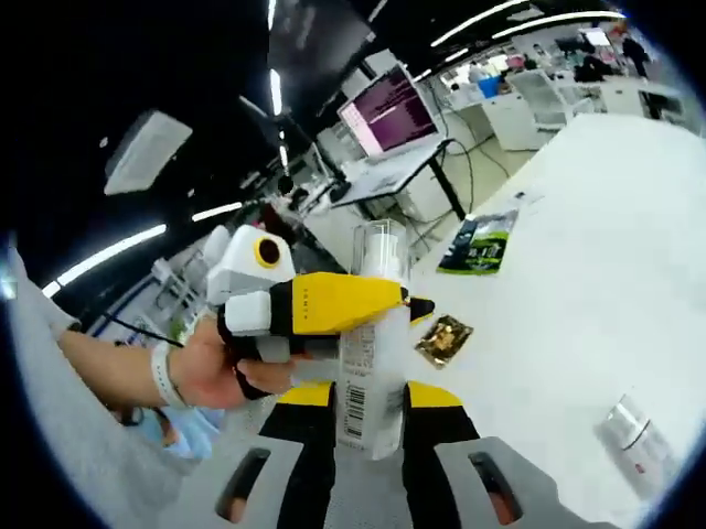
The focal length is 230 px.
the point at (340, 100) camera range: 395 centimetres
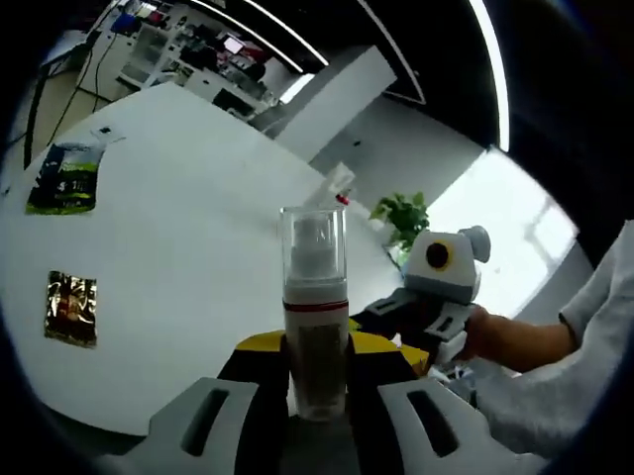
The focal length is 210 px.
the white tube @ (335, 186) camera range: 44 centimetres
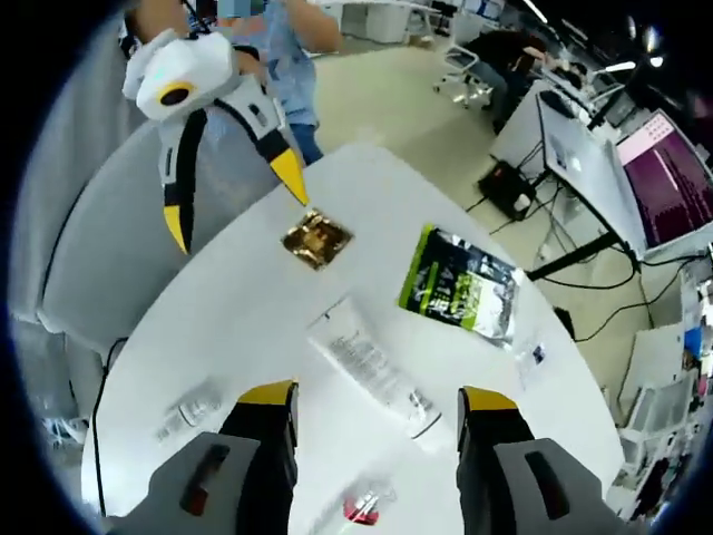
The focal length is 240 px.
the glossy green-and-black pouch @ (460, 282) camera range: 27 centimetres
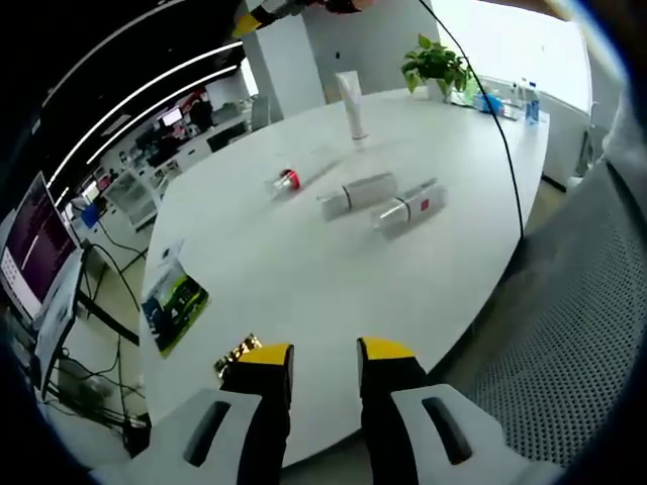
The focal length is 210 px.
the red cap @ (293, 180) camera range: 36 centimetres
